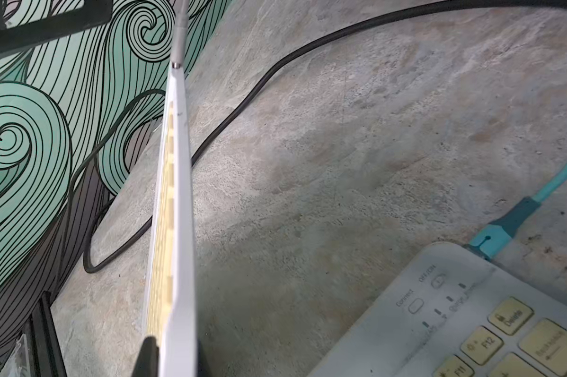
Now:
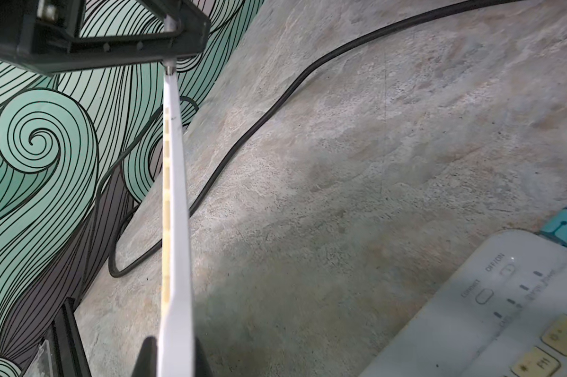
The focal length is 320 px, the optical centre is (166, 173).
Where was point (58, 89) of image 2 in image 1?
[27, 82]
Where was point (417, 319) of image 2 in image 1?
[357, 325]
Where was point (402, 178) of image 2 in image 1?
[354, 184]
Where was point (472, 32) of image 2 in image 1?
[425, 38]
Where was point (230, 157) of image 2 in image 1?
[199, 153]
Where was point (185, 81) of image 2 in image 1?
[159, 71]
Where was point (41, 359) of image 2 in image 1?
[19, 353]
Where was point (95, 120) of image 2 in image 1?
[67, 113]
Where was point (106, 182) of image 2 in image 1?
[80, 176]
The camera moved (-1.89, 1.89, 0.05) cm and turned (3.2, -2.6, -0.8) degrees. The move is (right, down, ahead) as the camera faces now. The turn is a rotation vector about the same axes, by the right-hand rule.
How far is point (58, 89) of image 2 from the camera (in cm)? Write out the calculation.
Same point in image 1: (27, 82)
Lens distortion: small, but non-square pixels can throw off triangulation
Estimated depth: about 51.2 cm
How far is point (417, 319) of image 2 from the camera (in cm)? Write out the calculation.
Same point in image 1: (357, 325)
Lens distortion: small, but non-square pixels can throw off triangulation
Estimated depth: about 16.9 cm
